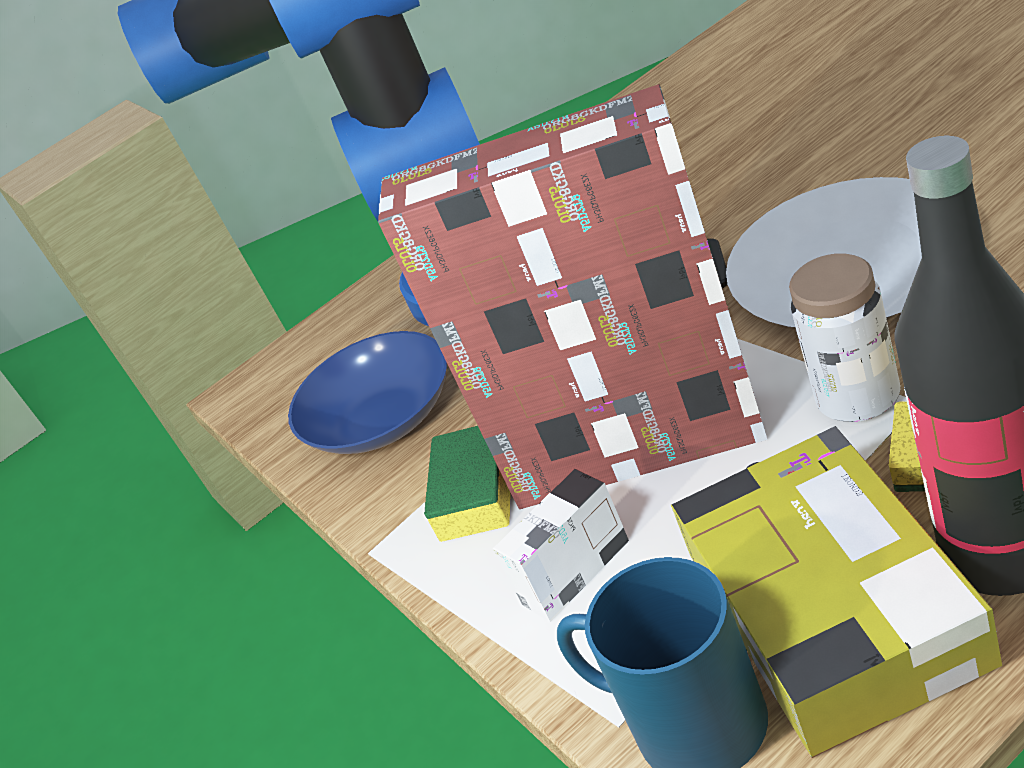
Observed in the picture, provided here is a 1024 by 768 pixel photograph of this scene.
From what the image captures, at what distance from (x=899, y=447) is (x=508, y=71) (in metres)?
2.700

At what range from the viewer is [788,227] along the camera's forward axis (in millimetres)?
1136

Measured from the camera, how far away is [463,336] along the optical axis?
2.910ft

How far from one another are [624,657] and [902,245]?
0.480 metres

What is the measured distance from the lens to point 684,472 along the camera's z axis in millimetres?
962

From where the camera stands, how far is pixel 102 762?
222.0 cm

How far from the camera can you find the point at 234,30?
115.1 cm

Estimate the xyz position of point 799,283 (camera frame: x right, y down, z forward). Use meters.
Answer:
(0.201, -0.070, 0.895)

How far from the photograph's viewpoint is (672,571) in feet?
2.495

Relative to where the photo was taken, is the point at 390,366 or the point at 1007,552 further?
the point at 390,366

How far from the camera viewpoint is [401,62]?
108.9 centimetres

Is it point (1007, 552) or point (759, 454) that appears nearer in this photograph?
point (1007, 552)

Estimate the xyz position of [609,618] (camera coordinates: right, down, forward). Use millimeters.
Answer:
(58, 140, 765)

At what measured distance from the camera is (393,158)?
3.645 ft

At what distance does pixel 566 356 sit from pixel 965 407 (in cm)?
29.6

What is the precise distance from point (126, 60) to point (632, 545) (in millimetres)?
2635

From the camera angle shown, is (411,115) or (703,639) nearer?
(703,639)
